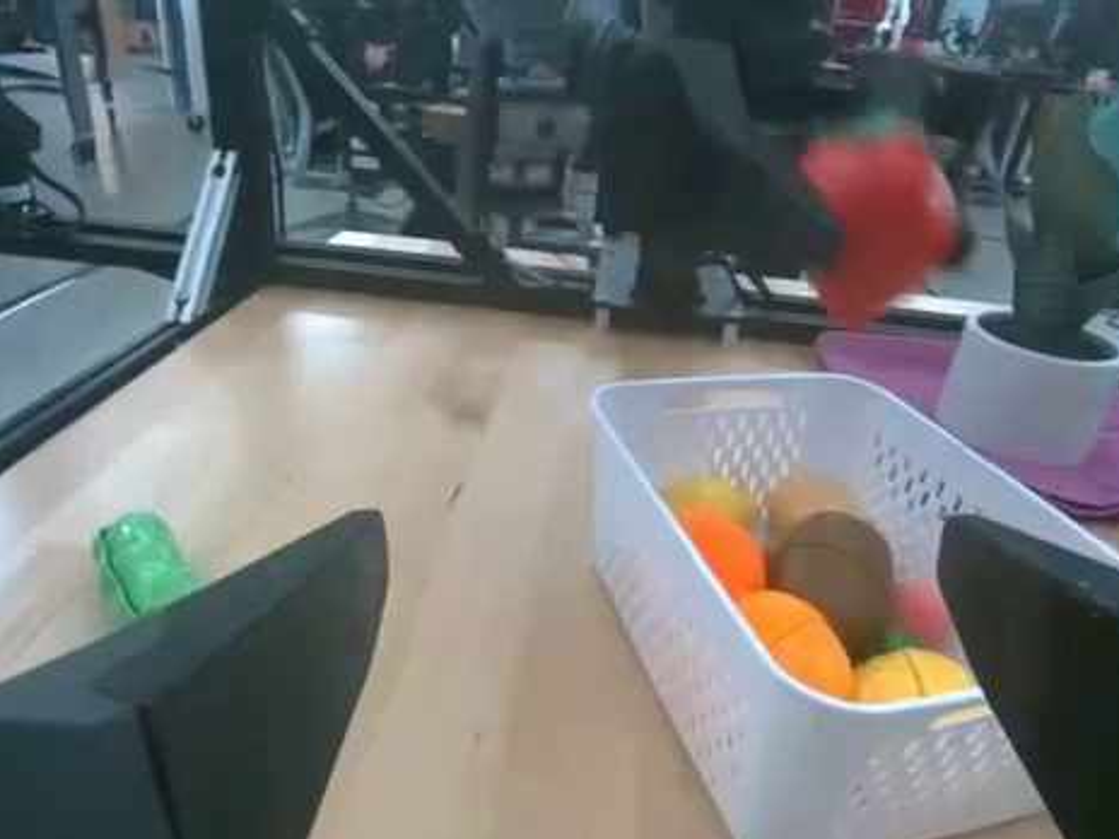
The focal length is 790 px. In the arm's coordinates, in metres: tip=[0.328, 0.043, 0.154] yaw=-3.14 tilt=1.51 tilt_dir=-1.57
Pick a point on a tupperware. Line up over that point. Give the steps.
Tupperware: pixel (818, 702)
Where the gripper would land: below the picture
Gap right in the picture ≈ 0.063 m
Gap up in the picture ≈ 0.068 m
Picture right, in the arm's axes = (cos(yaw), sin(yaw)) = (cos(-3.14), sin(-3.14)) = (-1.000, -0.002)
Picture up, in the arm's axes = (-sin(yaw), cos(yaw)) = (0.002, -1.000)
Move = gap right × picture right + gap up × picture up = 0.063 × (-1.000, -0.002) + 0.068 × (0.002, -1.000) = (-0.063, -0.068) m
New position = tip + move = (0.328, 0.043) + (-0.063, -0.068) = (0.265, -0.025) m
Length of the move = √((-0.063)² + (-0.068)²) = 0.093 m
Lined up before moving (within 0.02 m)? 0.093 ≥ 0.02, so no
